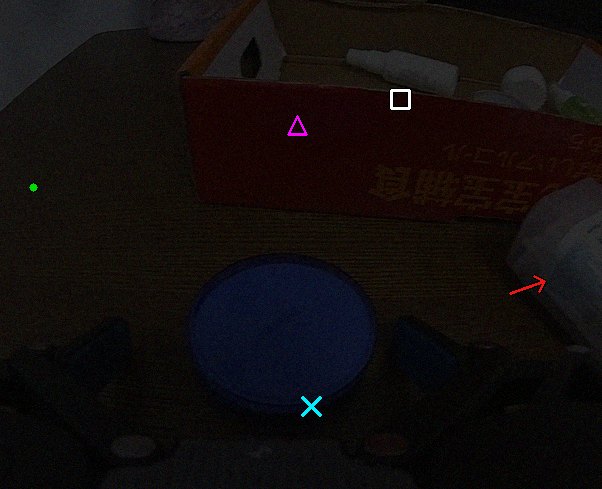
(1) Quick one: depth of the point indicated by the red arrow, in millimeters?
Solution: 159 mm
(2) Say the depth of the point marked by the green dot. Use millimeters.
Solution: 225 mm
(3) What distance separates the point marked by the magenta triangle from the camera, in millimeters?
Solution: 179 mm
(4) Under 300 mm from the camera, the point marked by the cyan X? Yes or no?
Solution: yes
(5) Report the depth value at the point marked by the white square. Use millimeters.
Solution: 165 mm
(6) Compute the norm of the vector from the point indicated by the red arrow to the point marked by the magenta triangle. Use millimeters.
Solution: 124 mm
